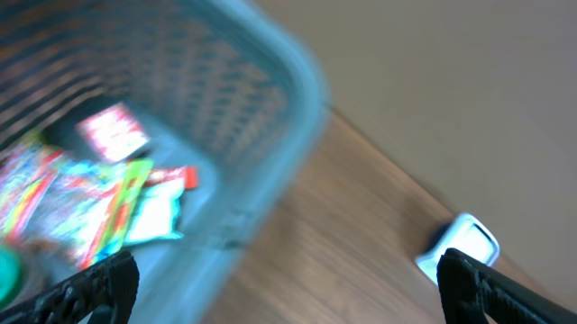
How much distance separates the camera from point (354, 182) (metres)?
0.582 metres.

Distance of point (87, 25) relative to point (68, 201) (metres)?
0.198 metres.

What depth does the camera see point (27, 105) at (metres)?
0.328 metres.

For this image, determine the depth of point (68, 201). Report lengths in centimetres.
32.4 centimetres.

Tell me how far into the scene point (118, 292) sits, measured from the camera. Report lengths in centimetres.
8.3 centimetres.

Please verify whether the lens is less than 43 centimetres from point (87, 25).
Yep.

